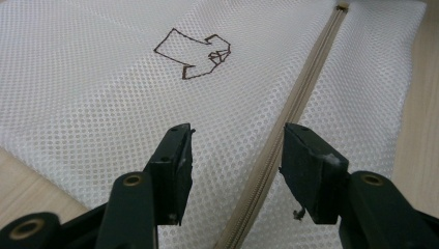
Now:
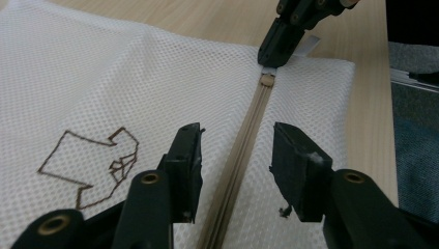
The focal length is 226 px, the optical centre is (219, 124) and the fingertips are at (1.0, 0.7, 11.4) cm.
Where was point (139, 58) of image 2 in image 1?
out of view
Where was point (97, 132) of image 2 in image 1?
[197, 33]
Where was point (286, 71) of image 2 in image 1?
[360, 2]
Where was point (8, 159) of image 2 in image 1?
[129, 42]
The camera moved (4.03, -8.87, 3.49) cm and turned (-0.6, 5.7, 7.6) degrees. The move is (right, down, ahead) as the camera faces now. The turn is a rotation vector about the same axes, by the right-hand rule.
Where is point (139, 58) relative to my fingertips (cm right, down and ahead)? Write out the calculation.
In image 1: out of view, so can't triangulate
Estimated depth ≈ 21.2 cm
Right of the camera = (x - centre x) · depth / focal length = (139 - 219) · 21.2 / 226 = -7.5 cm
Down from the camera = (y - centre y) · depth / focal length = (58 - 124) · 21.2 / 226 = -6.2 cm
Offset = (right, down, depth) - fingertips = (-7.5, -6.2, 21.2) - (1.0, 0.7, 11.4) = (-8.5, -6.9, 9.8) cm
If I closed now, would that point be between the fingertips? no
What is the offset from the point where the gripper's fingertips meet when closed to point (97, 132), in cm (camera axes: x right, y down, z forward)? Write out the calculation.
In image 1: (197, 33)
Lens distortion: small
With the camera's turn undone = (197, 33) rotated by (0.6, -5.7, -7.6) degrees = (162, 34)
Disparity in y = 34 - 132 = -98 px
Pixels from centre = 34 - 124 = -90 px
Depth = (focal length · move down - pixels from centre · move ahead) / disparity = (226 · (-8.87) - (-90) · 3.49) / (-98) = (-2004.62 - (-314.1)) / (-98) = -1690.52 / (-98) = 17.3 cm
Right of the camera = (x - centre x) · depth / focal length = (97 - 219) · 17.3 / 226 = -9.3 cm
Down from the camera = (y - centre y) · depth / focal length = (132 - 124) · 17.3 / 226 = 0.6 cm
Offset = (right, down, depth) - fingertips = (-9.3, 0.6, 17.3) - (1.0, 0.7, 11.4) = (-10.3, -0.1, 5.9) cm
If I closed now, would that point be between the fingertips? no
